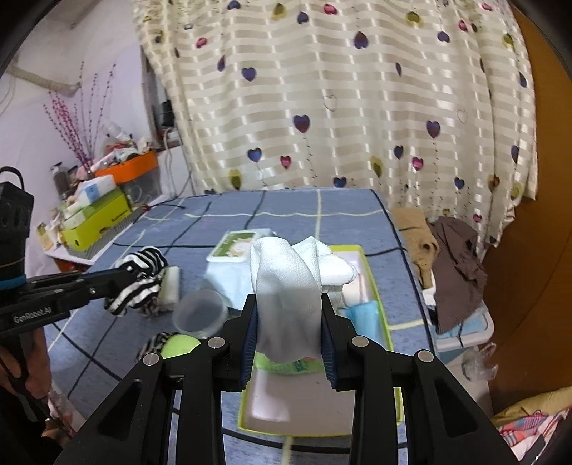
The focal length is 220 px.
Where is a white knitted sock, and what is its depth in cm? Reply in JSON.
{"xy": [286, 286], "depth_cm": 9.9}
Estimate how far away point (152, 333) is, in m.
0.276
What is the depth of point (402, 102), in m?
0.500
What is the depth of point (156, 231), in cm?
55.2
